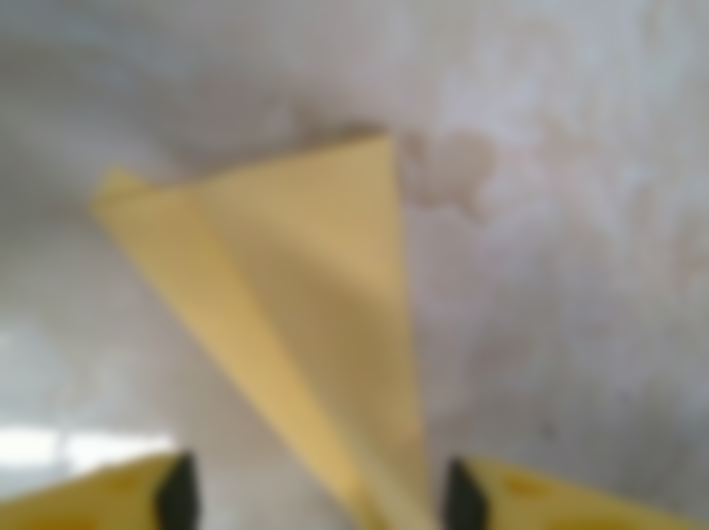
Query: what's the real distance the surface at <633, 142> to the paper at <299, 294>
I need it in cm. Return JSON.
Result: {"value_cm": 15.2}
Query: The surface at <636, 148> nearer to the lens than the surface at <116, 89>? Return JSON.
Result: {"value": false}
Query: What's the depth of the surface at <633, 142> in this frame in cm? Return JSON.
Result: {"value_cm": 23.3}
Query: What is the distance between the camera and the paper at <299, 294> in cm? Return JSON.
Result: {"value_cm": 16.3}
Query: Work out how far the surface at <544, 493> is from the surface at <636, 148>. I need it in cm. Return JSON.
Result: {"value_cm": 19.4}
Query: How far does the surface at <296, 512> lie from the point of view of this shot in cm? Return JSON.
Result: {"value_cm": 18.3}
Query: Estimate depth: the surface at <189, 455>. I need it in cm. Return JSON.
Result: {"value_cm": 9.2}
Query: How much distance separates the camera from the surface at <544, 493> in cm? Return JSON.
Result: {"value_cm": 7.8}
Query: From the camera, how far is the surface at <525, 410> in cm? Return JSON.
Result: {"value_cm": 23.7}
